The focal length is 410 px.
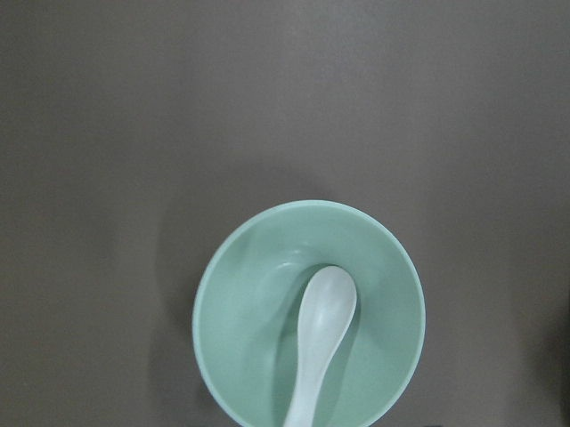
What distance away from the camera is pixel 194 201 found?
270 mm

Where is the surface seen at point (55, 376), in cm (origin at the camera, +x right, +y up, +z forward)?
(-13.8, -9.7, 24.8)

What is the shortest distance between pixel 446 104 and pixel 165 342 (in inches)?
10.41

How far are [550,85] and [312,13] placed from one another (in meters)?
0.208

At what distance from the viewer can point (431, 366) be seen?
306mm

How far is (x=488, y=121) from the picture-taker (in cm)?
32.4

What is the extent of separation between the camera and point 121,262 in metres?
0.258

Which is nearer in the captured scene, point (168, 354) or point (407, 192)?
point (168, 354)

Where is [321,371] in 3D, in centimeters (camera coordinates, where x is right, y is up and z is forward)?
(2.4, -10.1, 26.8)

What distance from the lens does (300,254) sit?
27.2cm

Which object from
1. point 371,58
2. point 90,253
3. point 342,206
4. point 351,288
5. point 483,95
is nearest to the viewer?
point 342,206

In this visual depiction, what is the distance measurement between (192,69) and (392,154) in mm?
152

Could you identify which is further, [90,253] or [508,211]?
[508,211]

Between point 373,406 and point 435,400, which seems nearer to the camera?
point 373,406

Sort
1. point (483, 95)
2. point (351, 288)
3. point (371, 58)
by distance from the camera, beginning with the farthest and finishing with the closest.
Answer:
point (483, 95)
point (371, 58)
point (351, 288)

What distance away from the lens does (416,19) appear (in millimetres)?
312

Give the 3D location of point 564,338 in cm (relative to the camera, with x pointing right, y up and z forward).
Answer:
(22.6, -10.0, 33.4)

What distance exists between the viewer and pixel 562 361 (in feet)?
1.093

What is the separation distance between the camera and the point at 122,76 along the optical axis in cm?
26.2

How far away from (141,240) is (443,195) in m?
0.219

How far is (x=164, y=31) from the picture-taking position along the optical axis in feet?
0.881

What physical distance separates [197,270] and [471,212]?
210 mm

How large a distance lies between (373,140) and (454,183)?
0.240 ft
